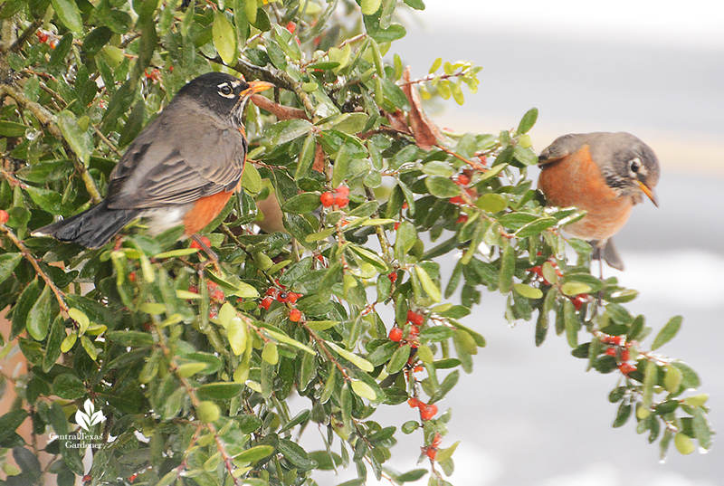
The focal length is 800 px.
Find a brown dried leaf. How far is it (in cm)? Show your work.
Pixel: (420, 117)
Endpoints: (404, 70), (431, 147)
Size in the image = √((431 - 404)² + (147 - 70)²) = 82 px
True size ≈ 6.9 cm
Distance from the camera = focal length × true size / size in the image = 800 × 6.9 / 82 = 67.3 cm
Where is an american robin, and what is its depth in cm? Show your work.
Pixel: (174, 166)
Endpoints: (85, 246), (270, 83)
Size in the image = √((270 - 85)² + (246 - 83)²) = 247 px
True size ≈ 19.9 cm
Distance from the camera = focal length × true size / size in the image = 800 × 19.9 / 247 = 64.5 cm
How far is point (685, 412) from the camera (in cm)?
67.9
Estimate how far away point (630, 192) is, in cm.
82.8
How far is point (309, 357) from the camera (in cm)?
61.3
